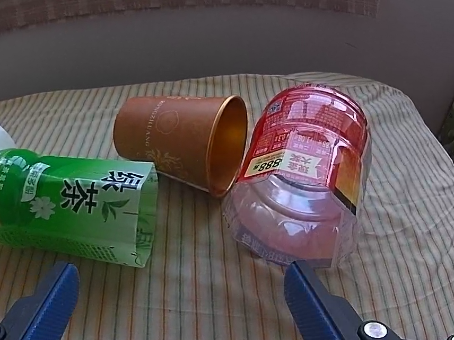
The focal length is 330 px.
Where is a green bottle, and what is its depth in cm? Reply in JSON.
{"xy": [83, 206], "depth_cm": 16.2}
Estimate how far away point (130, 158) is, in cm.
23.0
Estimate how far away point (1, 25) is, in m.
0.375
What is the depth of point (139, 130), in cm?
21.9
